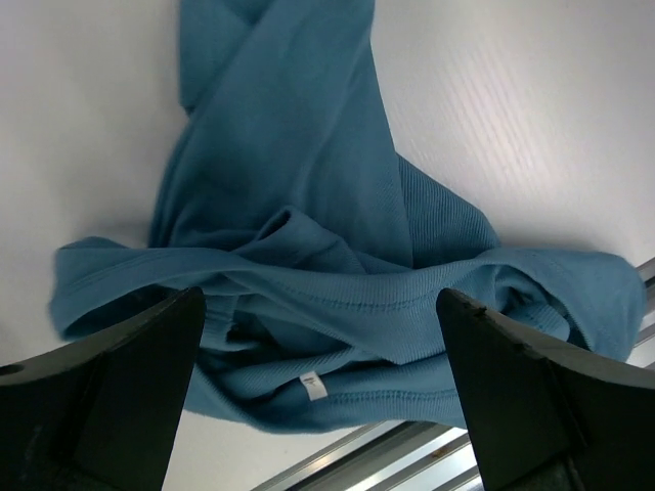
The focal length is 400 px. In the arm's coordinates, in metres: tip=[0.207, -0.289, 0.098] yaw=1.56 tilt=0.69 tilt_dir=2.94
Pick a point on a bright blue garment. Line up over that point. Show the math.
Bright blue garment: at (321, 248)
Going straight down, the gripper lands at: (315, 281)
Error right in the picture ~ 0.005 m
Error up in the picture ~ 0.012 m
Picture right, in the arm's axes = (cos(yaw), sin(yaw)) = (cos(1.56), sin(1.56)) = (0.011, 1.000)
Picture up, in the arm's axes = (-sin(yaw), cos(yaw)) = (-1.000, 0.011)
Move = error right * picture right + error up * picture up = 0.005 * (0.011, 1.000) + 0.012 * (-1.000, 0.011) = (-0.012, 0.005) m
Goal = tip + move = (0.207, -0.289) + (-0.012, 0.005) = (0.195, -0.284) m
Distance to move = sqrt((-0.012)**2 + 0.005**2) = 0.013 m
Lined up to begin with (within 0.02 m)? 0.013 < 0.02, so yes
